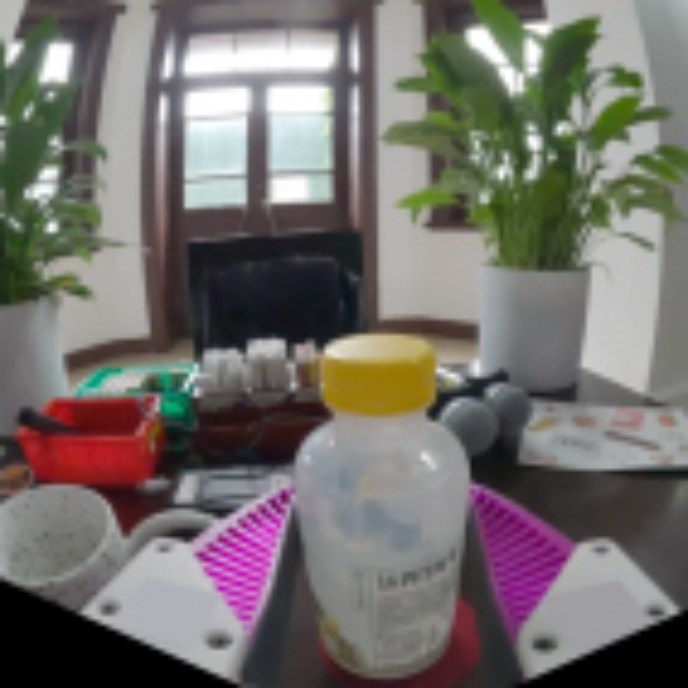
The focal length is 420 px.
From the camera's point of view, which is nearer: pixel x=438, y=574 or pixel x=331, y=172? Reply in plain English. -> The nearer one is pixel x=438, y=574.
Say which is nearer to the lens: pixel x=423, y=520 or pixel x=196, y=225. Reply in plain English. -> Pixel x=423, y=520 is the nearer one.
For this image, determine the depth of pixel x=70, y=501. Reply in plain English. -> Maybe 0.20 metres.
